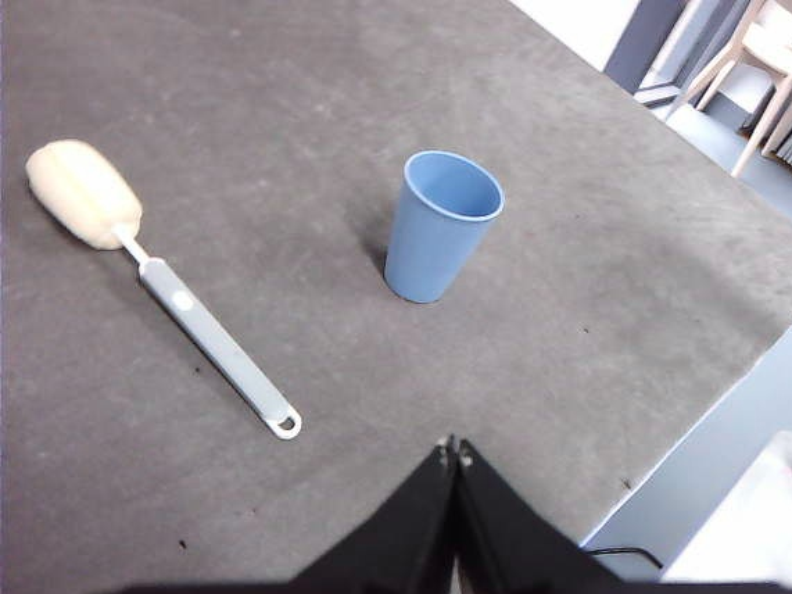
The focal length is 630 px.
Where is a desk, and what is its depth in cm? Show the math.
Pixel: (610, 319)
Edge pixels: (10, 333), (781, 333)
Size in the image = 781 - 10 = 771 px
Actual size ≈ 72.7 cm
Depth = focal length · actual size / size in the image = 630 · 72.7 / 771 = 59.4 cm
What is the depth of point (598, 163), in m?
0.84
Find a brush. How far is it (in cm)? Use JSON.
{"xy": [167, 285], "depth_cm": 44.2}
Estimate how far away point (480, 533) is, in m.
0.09
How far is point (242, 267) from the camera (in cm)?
50.5
